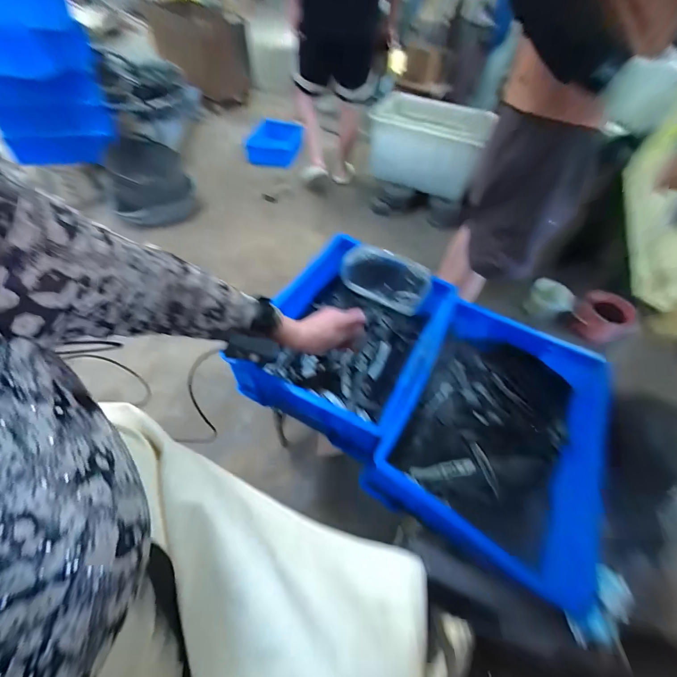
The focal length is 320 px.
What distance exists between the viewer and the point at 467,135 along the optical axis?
1.806 meters

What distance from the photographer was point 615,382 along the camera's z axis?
544mm

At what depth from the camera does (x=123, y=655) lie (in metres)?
0.242

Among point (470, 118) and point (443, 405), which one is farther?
point (470, 118)

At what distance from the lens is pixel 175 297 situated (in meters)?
0.346

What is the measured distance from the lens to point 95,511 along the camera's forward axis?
0.566 feet

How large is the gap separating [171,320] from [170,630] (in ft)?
0.953

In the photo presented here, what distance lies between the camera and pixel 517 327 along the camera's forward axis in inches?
24.69

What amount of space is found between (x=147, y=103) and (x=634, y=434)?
115.68 inches

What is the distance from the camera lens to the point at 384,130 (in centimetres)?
209.6

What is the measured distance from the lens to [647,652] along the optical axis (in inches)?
13.73

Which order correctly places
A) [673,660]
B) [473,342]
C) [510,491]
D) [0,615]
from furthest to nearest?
[473,342] > [510,491] > [673,660] > [0,615]

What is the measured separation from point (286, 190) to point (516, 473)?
2.335 m

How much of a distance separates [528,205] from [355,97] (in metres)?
1.753

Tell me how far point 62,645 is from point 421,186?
264.5cm

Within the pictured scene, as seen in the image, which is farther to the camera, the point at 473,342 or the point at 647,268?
the point at 473,342

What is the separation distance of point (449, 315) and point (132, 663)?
647 millimetres

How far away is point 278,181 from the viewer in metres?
2.335

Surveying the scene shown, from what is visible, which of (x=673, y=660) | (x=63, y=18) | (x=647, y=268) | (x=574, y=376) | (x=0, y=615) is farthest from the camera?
(x=63, y=18)

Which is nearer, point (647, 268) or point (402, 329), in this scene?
point (647, 268)

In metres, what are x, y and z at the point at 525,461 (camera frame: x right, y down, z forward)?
(0.328, 0.217, 0.559)

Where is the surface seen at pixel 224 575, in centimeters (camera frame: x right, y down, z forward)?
(-10.7, 22.3, 29.8)

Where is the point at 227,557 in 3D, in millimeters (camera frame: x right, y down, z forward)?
(-108, 212, 308)
